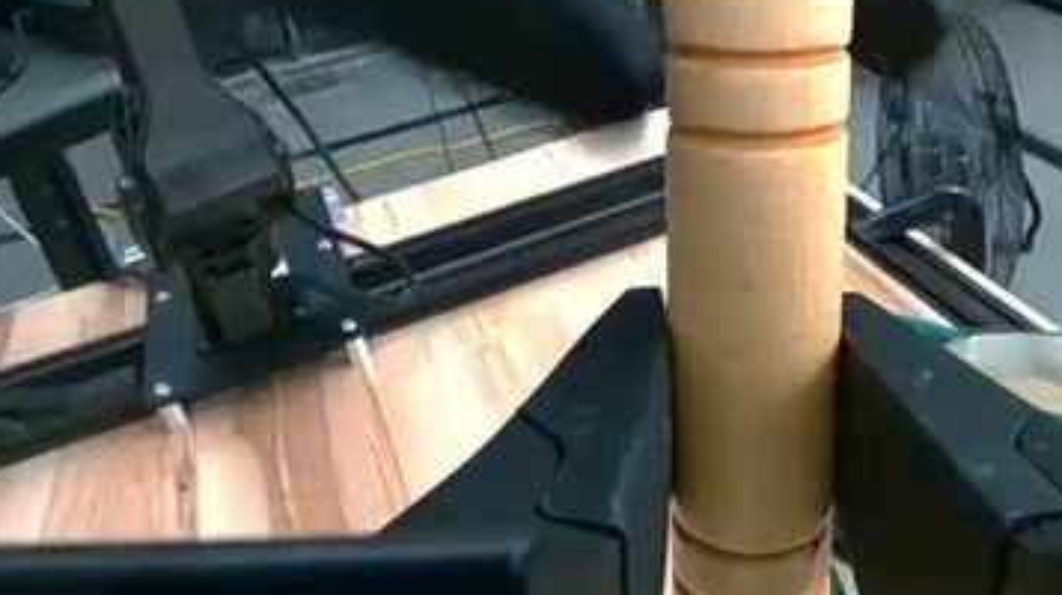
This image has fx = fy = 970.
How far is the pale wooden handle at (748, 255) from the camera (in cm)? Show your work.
Physical span: about 1.6 cm
Endpoints: (667, 255), (843, 255)
Span in pixels = 843 - 667 = 176 px
Depth = focal length * physical span / span in pixels = 970 * 1.6 / 176 = 8.8 cm
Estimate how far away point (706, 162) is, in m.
0.086
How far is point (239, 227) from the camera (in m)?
0.552
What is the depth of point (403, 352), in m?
0.590
